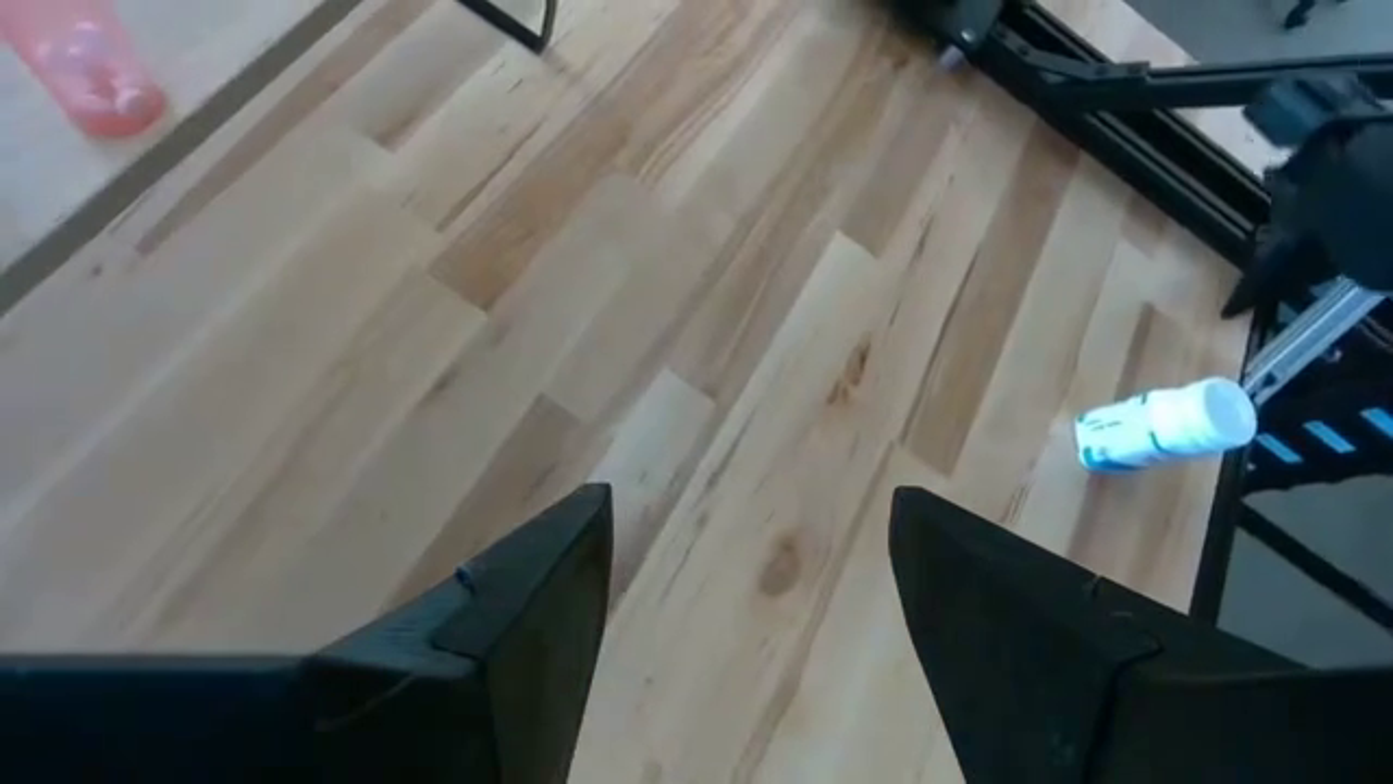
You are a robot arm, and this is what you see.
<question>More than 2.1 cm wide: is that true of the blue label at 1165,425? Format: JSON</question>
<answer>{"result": true}</answer>
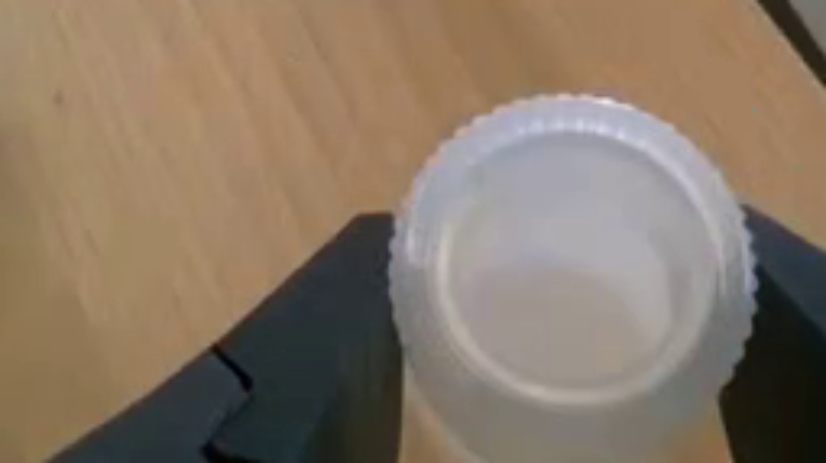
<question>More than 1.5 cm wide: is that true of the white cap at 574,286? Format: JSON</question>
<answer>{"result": true}</answer>
